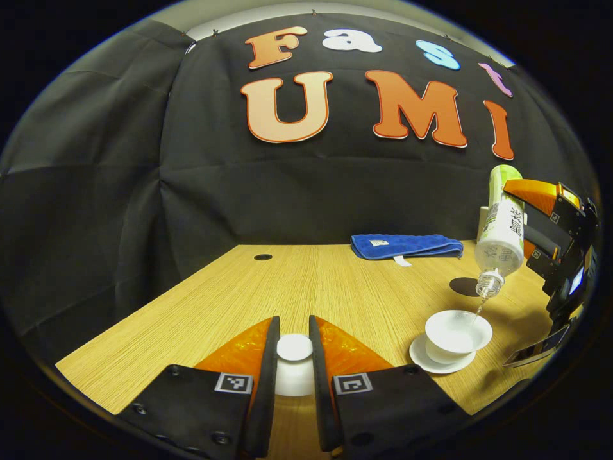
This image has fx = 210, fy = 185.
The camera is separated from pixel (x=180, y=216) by 0.63m.
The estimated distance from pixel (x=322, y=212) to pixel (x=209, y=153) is 0.46m.
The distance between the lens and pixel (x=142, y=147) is 0.45m.
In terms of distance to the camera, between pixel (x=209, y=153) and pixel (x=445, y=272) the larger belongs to pixel (x=209, y=153).
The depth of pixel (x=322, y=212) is 0.69m.
